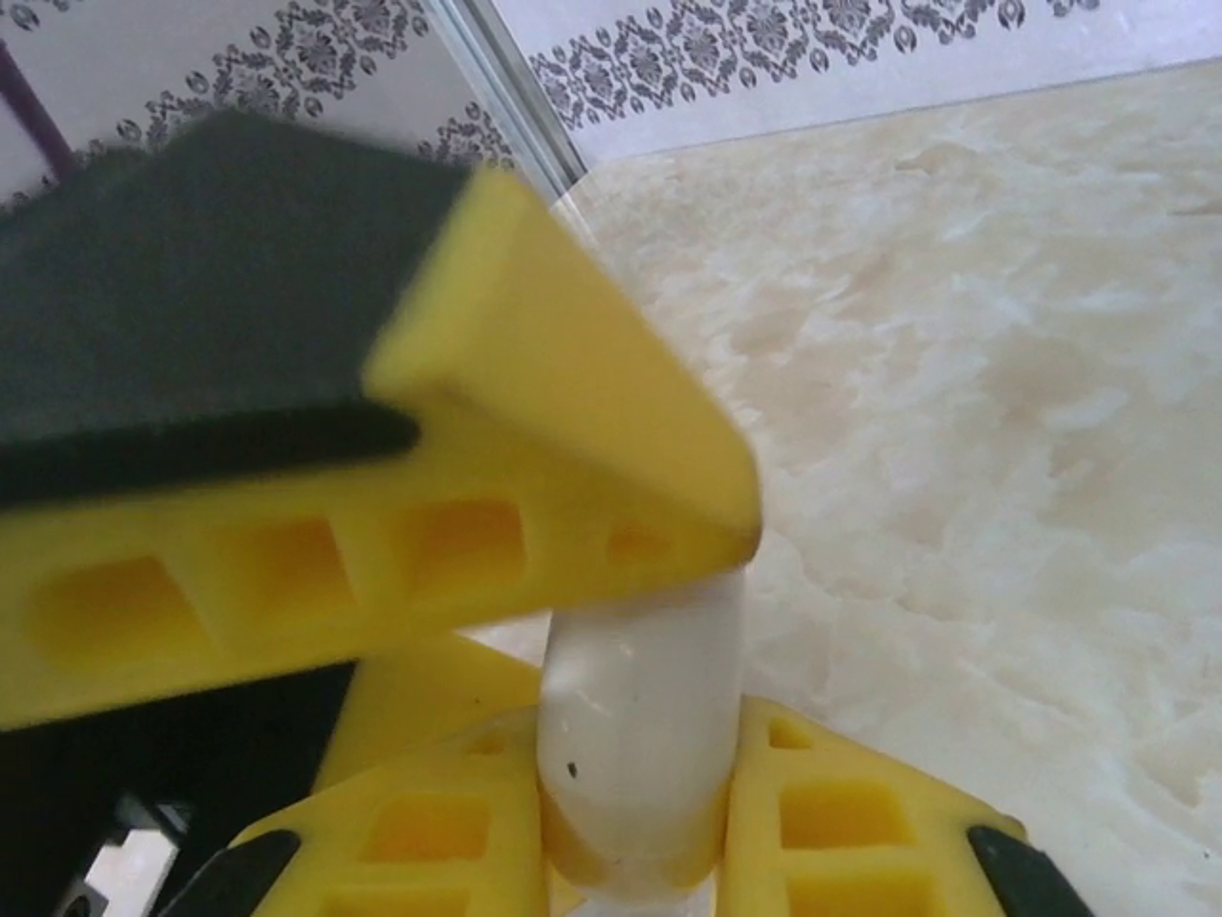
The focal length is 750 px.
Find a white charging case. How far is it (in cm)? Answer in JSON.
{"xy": [640, 709], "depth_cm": 6.7}
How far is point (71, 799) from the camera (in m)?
0.095
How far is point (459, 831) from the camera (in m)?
0.070
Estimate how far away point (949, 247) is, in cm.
34.4
